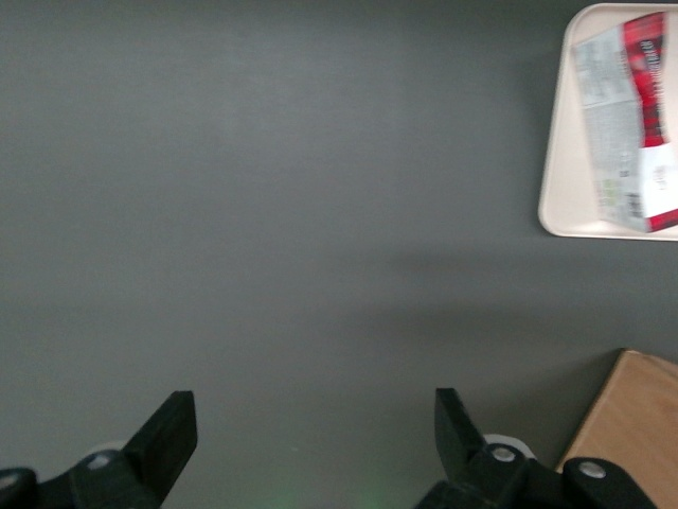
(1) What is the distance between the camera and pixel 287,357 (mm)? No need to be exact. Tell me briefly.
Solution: Roughly 593 millimeters.
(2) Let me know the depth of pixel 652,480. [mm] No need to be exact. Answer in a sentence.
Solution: Its depth is about 454 millimeters.
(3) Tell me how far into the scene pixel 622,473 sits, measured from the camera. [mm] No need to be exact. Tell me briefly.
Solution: 93 millimeters or so.
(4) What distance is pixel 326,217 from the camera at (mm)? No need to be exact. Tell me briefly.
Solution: Close to 539 millimeters.
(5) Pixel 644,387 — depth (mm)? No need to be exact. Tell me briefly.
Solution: About 515 millimeters.
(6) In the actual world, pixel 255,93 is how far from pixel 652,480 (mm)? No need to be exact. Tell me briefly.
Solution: 636 millimeters
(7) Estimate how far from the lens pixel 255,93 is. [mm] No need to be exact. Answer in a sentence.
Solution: It's about 504 millimeters away.
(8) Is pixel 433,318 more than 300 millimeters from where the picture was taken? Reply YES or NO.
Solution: YES.
